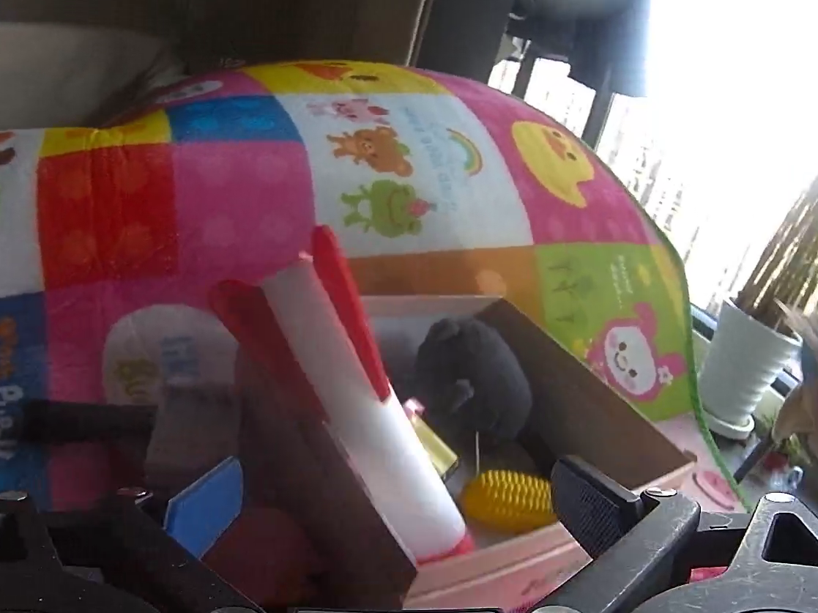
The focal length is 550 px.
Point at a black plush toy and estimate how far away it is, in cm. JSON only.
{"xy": [473, 370], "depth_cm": 31.9}
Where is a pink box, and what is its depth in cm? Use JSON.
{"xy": [626, 431], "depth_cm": 31.4}
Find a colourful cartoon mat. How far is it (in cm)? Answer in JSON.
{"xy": [172, 197], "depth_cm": 34.8}
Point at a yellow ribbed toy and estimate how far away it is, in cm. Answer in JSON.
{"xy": [505, 496], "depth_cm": 27.6}
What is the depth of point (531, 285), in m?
0.478
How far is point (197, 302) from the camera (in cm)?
36.4
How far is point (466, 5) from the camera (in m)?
0.896
